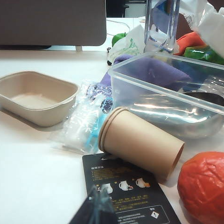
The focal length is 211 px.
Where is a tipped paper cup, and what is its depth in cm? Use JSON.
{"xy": [142, 142], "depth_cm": 26.0}
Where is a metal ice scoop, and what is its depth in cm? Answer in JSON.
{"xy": [178, 114], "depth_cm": 28.5}
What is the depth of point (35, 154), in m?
0.312
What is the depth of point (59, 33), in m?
0.704
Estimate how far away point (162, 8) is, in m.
0.415
